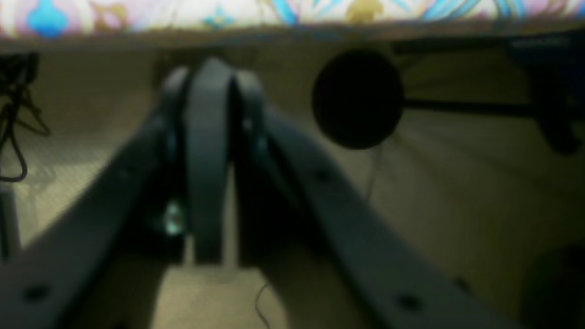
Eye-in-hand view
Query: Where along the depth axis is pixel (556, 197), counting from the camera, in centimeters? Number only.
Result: 125.1
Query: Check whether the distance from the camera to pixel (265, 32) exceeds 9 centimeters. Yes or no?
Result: Yes.
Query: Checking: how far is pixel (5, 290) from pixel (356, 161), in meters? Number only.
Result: 1.009
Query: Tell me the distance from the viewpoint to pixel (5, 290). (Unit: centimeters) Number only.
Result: 5.4
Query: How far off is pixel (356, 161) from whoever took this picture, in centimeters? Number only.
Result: 104.8
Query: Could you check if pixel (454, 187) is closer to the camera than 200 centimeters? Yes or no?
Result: Yes.
